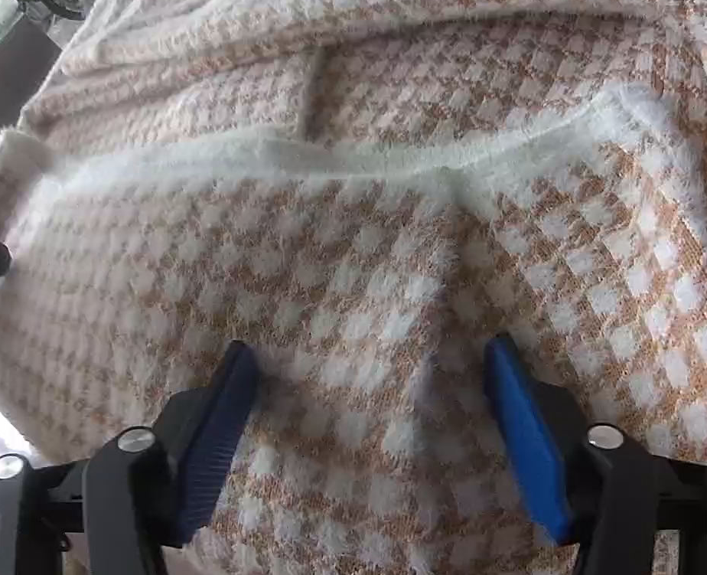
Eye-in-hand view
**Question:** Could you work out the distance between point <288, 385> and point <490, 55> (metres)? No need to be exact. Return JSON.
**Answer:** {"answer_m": 0.14}

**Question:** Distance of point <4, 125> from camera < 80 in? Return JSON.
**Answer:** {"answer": true}

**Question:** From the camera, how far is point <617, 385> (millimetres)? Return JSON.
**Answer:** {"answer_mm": 105}

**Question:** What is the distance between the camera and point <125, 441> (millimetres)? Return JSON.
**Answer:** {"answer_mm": 78}

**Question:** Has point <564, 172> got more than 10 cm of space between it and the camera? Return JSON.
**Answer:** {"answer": true}

